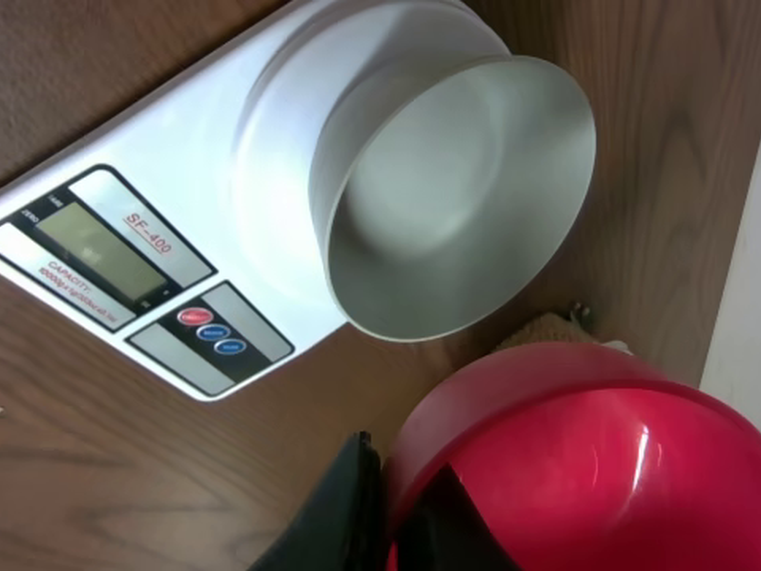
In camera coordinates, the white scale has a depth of 8 inches.
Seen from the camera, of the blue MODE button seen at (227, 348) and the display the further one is the blue MODE button.
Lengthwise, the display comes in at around 2 inches.
